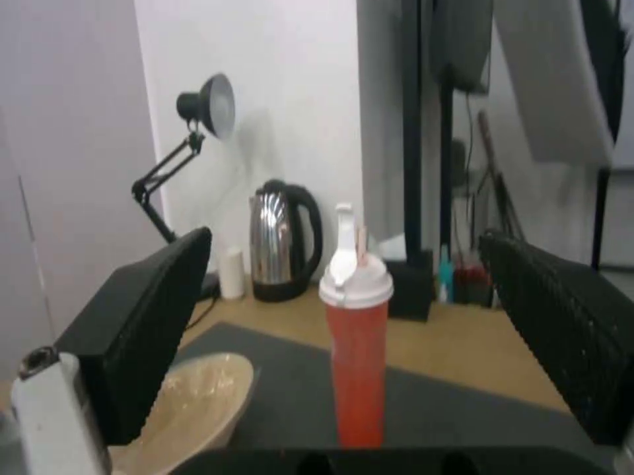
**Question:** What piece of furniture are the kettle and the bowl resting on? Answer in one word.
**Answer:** Table

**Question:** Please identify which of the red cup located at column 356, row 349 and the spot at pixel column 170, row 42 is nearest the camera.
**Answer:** The red cup located at column 356, row 349

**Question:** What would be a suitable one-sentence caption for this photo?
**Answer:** A robot gripper faces a table holding a red cup with a white lid, a bowl and an electric kettle.

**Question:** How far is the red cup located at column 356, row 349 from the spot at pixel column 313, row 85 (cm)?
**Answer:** 61.2 cm

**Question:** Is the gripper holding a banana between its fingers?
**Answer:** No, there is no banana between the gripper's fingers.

